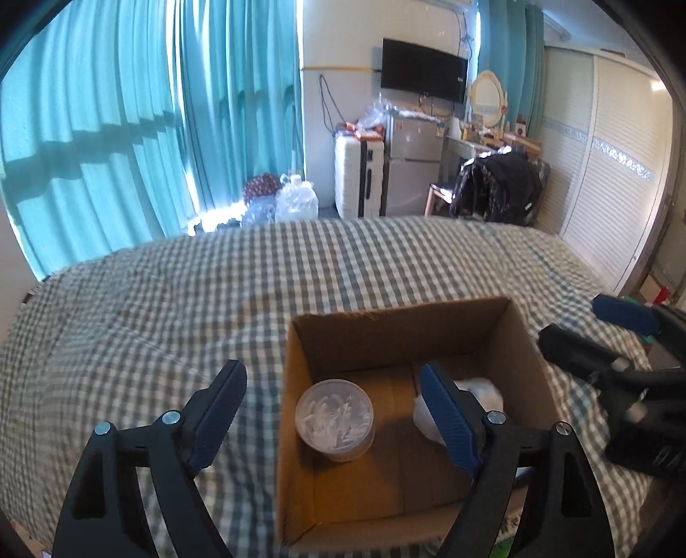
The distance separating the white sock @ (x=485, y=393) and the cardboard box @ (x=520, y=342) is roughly 0.061 m.
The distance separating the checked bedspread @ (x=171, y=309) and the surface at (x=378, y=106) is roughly 1.833 m.
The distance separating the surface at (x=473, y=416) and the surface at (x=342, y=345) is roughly 0.180 m.
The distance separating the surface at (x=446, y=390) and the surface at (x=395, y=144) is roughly 1.762 m.
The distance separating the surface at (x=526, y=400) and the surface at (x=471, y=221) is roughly 0.464 m.
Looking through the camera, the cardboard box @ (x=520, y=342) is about 0.200 m away.
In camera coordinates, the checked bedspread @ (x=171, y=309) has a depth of 0.349 m.
